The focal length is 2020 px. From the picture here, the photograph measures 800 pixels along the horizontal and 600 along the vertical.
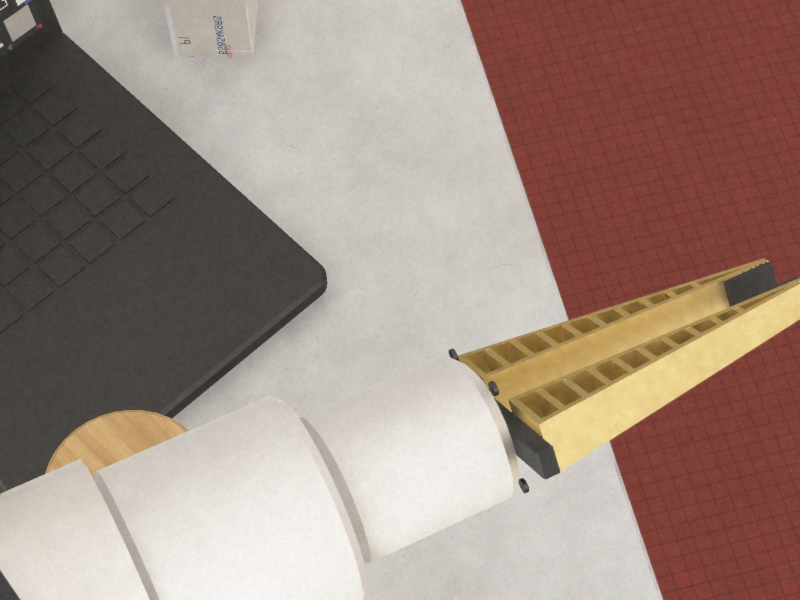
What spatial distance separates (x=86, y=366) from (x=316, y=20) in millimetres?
236

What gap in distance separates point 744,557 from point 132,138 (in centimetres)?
77.8

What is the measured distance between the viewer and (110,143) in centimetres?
101.0

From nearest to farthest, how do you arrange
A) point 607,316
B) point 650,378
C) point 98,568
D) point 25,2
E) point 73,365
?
point 98,568 → point 650,378 → point 607,316 → point 73,365 → point 25,2

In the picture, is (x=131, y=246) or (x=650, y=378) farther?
(x=131, y=246)

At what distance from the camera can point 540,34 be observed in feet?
6.156

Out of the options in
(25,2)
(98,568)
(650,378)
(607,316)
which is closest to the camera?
(98,568)

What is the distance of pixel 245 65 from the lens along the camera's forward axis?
104.8 cm

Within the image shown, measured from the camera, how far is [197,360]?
3.108ft

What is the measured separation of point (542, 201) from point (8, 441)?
36.26 inches

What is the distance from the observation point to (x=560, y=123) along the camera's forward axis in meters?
1.825

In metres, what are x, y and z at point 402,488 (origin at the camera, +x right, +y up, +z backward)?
(0.001, -0.058, -0.619)

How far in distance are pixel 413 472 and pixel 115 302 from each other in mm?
376

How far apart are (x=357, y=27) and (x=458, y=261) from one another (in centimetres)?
15.3

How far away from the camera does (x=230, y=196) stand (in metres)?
0.993

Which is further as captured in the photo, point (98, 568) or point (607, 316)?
point (607, 316)

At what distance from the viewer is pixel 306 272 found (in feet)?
3.183

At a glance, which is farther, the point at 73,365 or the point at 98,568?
the point at 73,365

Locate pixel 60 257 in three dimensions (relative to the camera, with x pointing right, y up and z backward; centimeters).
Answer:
(-16.4, 2.1, -97.7)

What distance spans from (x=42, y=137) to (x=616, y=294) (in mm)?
811

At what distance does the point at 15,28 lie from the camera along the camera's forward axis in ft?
3.366

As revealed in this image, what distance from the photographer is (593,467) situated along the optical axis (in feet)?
3.044

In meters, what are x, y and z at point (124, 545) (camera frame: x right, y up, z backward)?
(-0.080, -0.071, -0.587)
